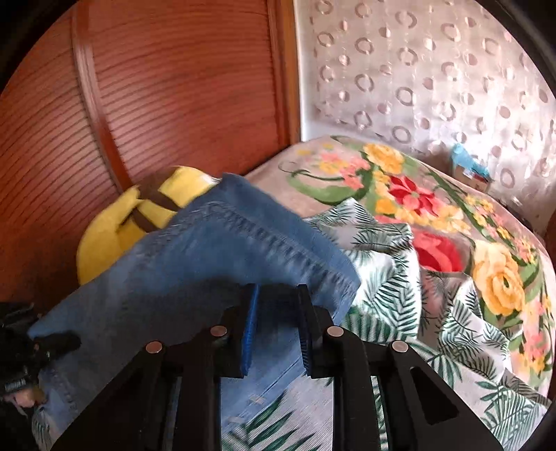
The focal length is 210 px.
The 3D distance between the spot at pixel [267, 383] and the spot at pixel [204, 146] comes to 596 millimetres.
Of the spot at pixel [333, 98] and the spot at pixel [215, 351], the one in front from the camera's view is the spot at pixel [215, 351].
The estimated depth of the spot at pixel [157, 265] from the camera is 132 millimetres.
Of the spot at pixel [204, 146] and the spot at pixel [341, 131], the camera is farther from the spot at pixel [341, 131].
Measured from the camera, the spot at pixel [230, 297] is 122 millimetres away.
